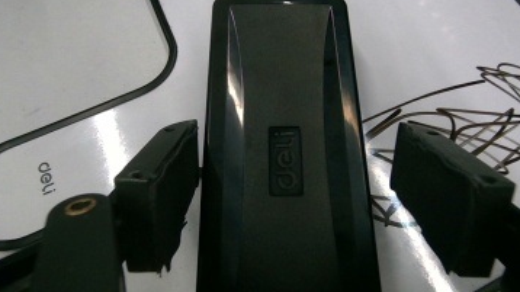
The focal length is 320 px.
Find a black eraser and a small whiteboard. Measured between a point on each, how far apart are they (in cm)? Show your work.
Black eraser: pixel (286, 89), depth ≈ 10.2 cm
Small whiteboard: pixel (423, 23), depth ≈ 14.7 cm
Difference in the image plane ≈ 7.6 cm
Depth difference = 14.7 - 10.2 = 4.5 cm
Total distance = √(difference in the image plane² + depth difference²) = √(7.6² + 4.5²) = 8.8 cm
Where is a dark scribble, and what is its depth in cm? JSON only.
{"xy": [487, 109], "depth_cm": 13.2}
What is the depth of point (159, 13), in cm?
14.8
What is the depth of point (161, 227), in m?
0.068
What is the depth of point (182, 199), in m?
0.079
